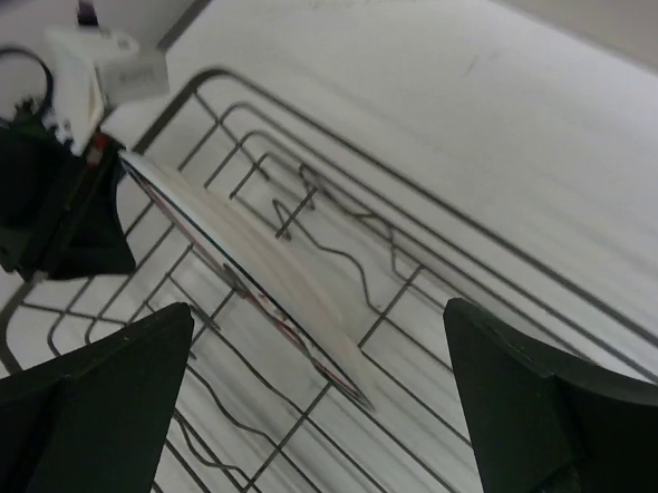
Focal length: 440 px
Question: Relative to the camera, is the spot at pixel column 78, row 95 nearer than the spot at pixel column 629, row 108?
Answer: yes

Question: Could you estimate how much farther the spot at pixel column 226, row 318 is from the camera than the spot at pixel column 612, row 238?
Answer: 68 millimetres

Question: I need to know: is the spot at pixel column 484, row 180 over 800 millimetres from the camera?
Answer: no

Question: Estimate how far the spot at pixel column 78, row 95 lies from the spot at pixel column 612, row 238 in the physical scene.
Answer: 351 millimetres

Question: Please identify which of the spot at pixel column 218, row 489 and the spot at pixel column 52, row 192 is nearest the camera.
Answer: the spot at pixel column 52, row 192

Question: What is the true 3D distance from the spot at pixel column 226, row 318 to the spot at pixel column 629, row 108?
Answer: 357 millimetres

